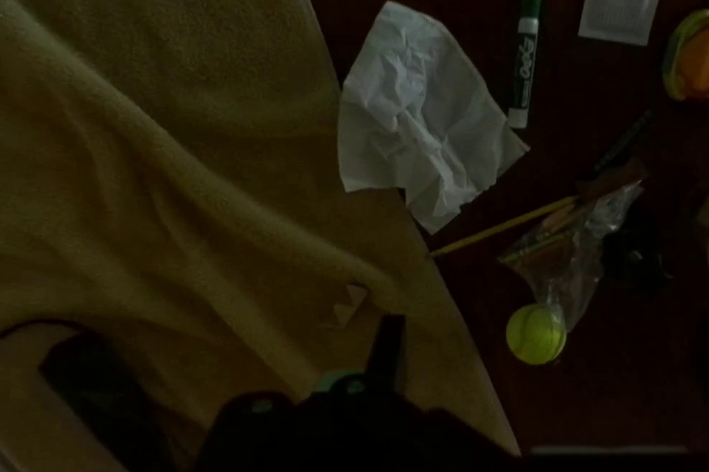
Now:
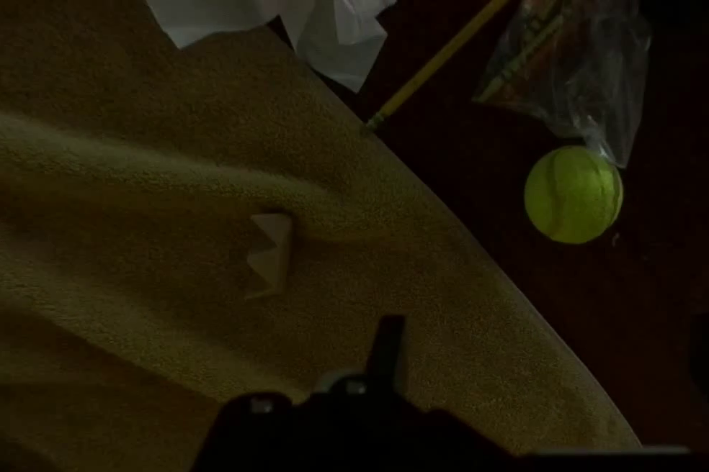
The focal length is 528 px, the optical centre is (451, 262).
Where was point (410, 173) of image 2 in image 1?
[445, 288]
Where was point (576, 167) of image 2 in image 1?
[541, 322]
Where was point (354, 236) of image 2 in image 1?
[399, 312]
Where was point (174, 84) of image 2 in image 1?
[333, 201]
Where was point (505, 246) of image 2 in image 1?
[487, 344]
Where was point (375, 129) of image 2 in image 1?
[434, 257]
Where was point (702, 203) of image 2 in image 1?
[618, 359]
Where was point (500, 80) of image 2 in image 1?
[516, 255]
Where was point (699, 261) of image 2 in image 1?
[606, 393]
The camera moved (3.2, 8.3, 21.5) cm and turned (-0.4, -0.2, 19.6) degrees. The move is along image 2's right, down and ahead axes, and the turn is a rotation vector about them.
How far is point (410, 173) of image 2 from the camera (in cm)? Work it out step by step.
Same point in image 1: (445, 288)
Lens distortion: small
Corrected for the turn = (445, 288) rotated by (0.4, 0.2, -19.6) degrees = (455, 285)
Parallax in y = 285 − 173 = 112 px
Pixels from centre = 285 − 262 = 23 px
Depth = (focal length × move down − pixels from centre × move ahead) ÷ parallax = (528 × 8.3 − 23 × 21.5) ÷ 112 = (4382.4 − 494.5) ÷ 112 = 3887.9 ÷ 112 = 34.7 cm
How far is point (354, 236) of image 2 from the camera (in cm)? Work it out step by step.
Same point in image 1: (399, 312)
Lens distortion: small
Corrected for the turn = (399, 312) rotated by (0.4, 0.2, -19.6) degrees = (420, 323)
Parallax in y = 323 − 236 = 87 px
Pixels from centre = 323 − 262 = 61 px
Depth = (focal length × move down − pixels from centre × move ahead) ÷ parallax = (528 × 8.3 − 61 × 21.5) ÷ 87 = (4382.4 − 1311.5) ÷ 87 = 3070.9 ÷ 87 = 35.3 cm
